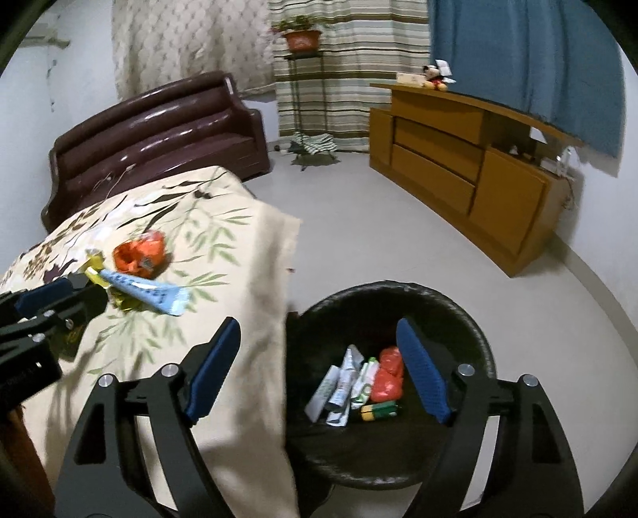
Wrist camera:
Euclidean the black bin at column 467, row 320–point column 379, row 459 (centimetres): 18.3
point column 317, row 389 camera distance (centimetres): 27.8
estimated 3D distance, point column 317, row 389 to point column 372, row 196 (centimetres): 136.1
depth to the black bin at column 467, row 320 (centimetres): 24.5
